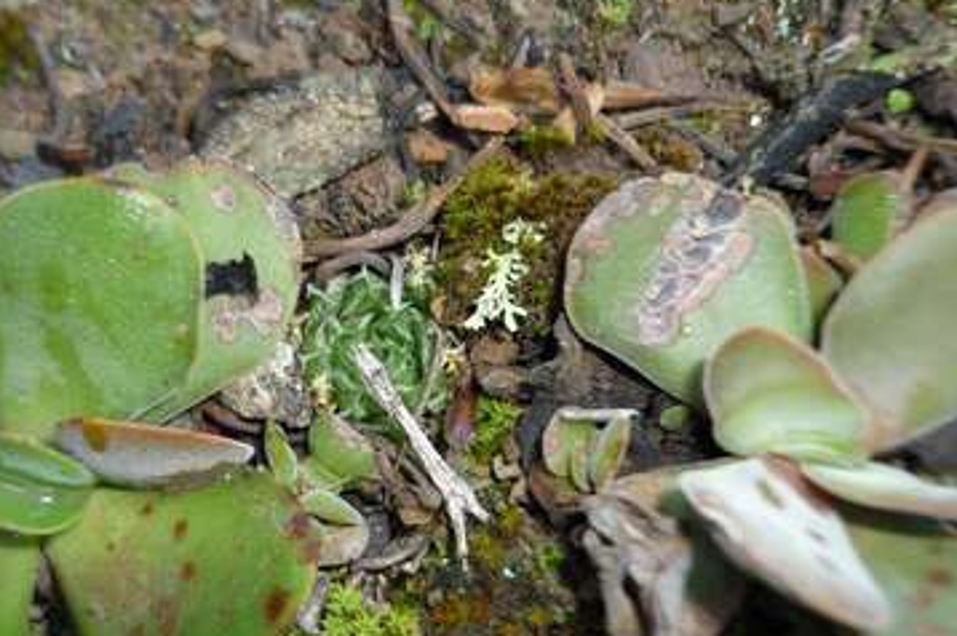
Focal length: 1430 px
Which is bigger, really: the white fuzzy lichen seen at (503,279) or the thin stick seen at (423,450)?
The thin stick.

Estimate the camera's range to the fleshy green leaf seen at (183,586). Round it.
9 inches.

